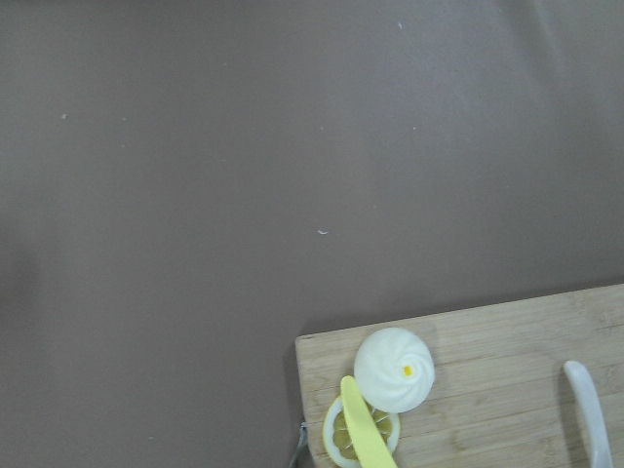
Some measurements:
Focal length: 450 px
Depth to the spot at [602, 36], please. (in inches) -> 19 inches
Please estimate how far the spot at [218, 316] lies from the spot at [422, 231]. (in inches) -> 7 inches
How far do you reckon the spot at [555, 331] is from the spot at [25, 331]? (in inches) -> 16 inches
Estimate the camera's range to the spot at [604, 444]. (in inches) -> 14 inches
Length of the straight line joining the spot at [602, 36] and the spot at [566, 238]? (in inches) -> 9 inches
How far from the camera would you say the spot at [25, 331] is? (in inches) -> 13 inches
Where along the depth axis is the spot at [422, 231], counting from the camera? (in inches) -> 16 inches
